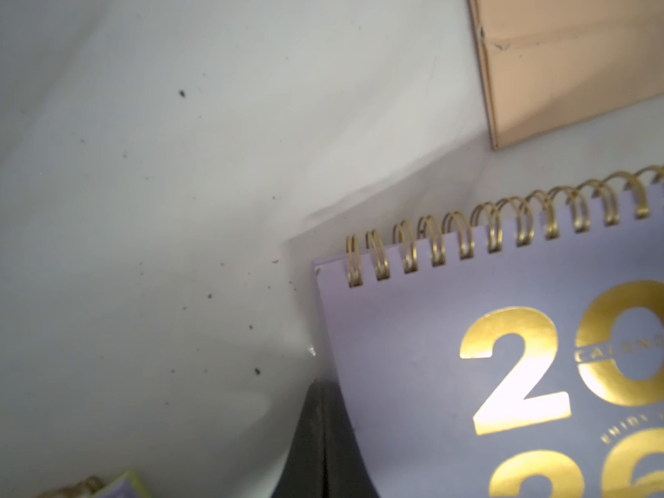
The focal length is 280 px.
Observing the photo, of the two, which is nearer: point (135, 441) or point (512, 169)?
point (135, 441)

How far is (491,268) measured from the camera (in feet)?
0.273

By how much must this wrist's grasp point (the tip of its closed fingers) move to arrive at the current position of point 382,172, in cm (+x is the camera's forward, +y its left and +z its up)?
(0.2, -2.0, 7.4)

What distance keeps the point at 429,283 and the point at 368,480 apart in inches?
1.89

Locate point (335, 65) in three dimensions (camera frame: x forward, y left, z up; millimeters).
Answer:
(89, -1, 55)

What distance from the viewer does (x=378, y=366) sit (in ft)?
0.276

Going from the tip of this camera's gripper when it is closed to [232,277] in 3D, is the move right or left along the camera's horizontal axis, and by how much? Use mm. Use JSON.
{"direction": "left", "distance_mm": 28}

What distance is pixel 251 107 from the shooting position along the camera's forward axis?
3.21 inches

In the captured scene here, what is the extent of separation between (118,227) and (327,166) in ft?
0.201

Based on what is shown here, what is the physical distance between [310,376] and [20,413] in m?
0.076

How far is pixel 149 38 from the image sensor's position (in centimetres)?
7.1

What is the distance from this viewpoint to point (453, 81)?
0.106 meters

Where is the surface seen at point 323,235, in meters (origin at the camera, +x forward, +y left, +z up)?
(0.093, 0.003, 0.004)

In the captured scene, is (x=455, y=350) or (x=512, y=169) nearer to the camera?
(x=455, y=350)

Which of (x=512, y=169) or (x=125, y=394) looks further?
(x=512, y=169)

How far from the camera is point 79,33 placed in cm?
6.6

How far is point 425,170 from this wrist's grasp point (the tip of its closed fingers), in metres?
0.085

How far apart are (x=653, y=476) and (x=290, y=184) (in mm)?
144

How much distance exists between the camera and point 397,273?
8.3cm

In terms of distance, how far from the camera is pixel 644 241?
3.28 inches

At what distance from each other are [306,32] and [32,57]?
7.0 centimetres

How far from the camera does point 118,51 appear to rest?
0.226ft

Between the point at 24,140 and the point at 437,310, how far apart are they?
114 mm

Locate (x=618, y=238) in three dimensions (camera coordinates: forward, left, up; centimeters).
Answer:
(8.3, -8.3, 0.3)

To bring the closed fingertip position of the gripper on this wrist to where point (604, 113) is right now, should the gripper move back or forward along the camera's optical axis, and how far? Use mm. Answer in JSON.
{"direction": "forward", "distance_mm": 42}
